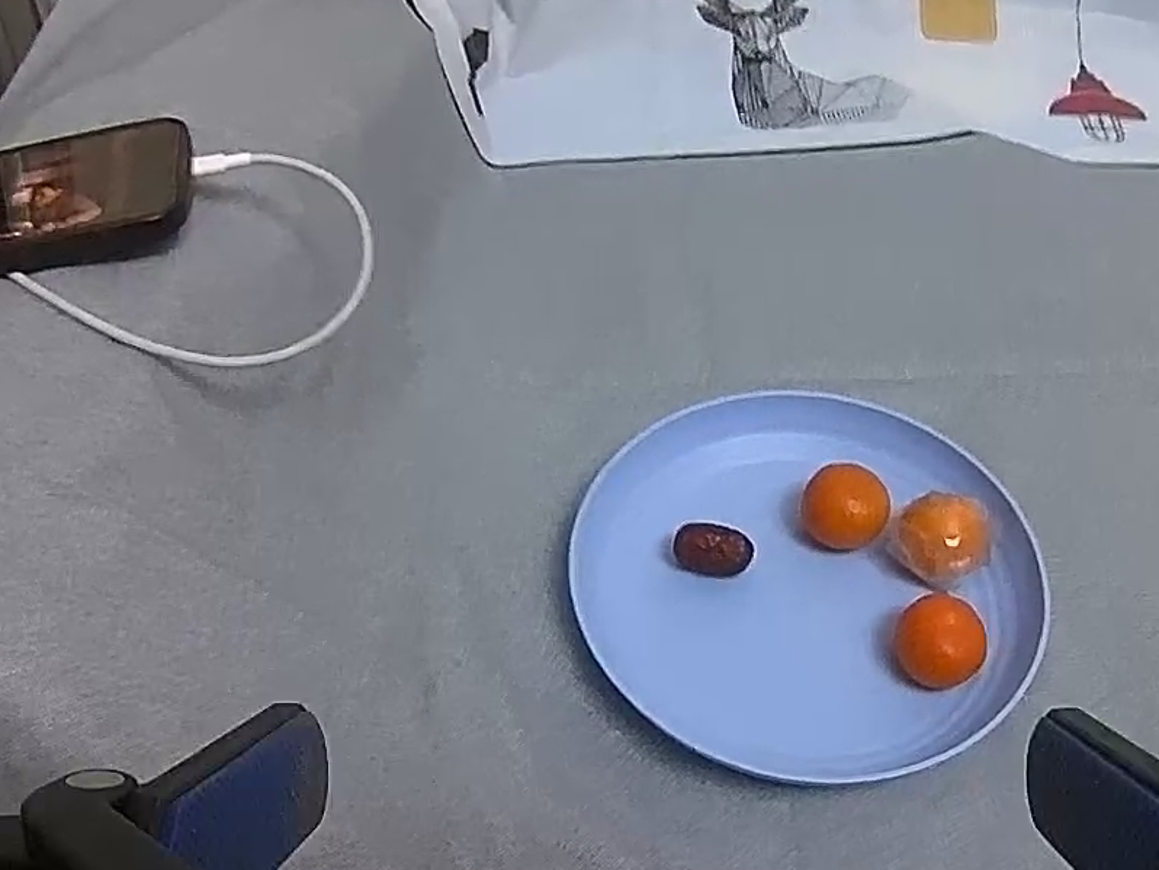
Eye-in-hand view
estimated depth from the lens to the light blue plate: 16.4 in.
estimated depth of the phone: 13.6 in.
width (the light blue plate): 7.7 in.
